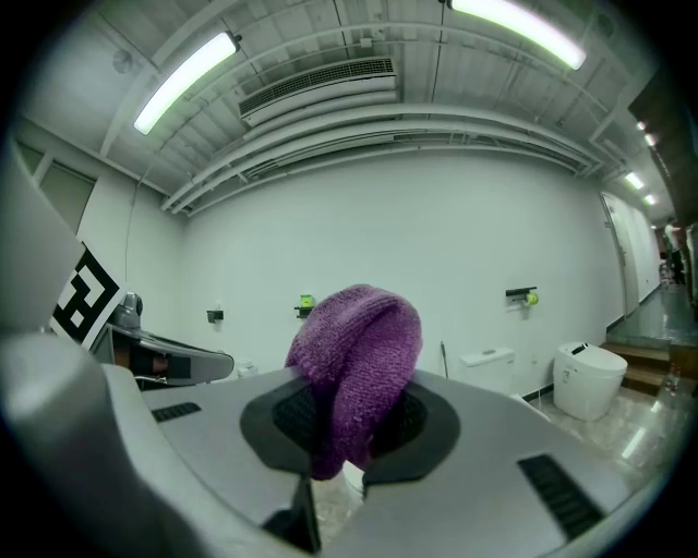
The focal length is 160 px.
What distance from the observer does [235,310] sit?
1461 mm

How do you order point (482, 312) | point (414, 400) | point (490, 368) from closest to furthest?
point (414, 400), point (490, 368), point (482, 312)

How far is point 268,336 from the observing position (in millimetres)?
1364

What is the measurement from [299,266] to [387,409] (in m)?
1.43

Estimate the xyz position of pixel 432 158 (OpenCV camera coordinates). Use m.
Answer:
(0.784, -1.200, 1.341)

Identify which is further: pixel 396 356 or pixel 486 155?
pixel 486 155

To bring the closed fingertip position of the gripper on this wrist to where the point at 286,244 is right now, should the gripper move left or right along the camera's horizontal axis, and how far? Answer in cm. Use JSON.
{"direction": "left", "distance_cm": 61.9}

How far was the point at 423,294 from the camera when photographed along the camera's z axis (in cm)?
120.8

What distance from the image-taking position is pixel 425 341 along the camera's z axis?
1.16 meters

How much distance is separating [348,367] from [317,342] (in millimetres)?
20

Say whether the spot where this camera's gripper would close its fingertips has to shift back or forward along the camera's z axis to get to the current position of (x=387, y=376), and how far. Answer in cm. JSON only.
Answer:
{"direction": "back", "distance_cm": 3.3}

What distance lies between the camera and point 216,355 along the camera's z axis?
0.408 feet

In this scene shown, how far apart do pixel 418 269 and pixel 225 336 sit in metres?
2.00

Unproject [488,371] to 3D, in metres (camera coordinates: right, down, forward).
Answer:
(0.804, 0.555, 0.749)

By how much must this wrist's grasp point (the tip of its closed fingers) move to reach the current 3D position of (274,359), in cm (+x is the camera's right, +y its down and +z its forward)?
(-71.4, 67.8, 122.1)

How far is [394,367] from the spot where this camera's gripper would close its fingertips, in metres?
0.04

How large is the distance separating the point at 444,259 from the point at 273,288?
1.49 m

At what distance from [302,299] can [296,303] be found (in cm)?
14.8

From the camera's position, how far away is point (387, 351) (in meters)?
0.08

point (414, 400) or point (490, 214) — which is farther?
point (490, 214)

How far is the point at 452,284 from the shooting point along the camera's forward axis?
1.18 meters

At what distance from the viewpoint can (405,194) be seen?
1.34 metres

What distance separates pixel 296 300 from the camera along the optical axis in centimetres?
136.4

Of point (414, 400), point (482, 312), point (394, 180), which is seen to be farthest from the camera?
point (394, 180)

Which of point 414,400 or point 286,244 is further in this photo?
point 286,244

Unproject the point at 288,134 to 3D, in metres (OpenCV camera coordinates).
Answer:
(-0.559, -1.236, 1.092)

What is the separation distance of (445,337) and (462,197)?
122.3 cm
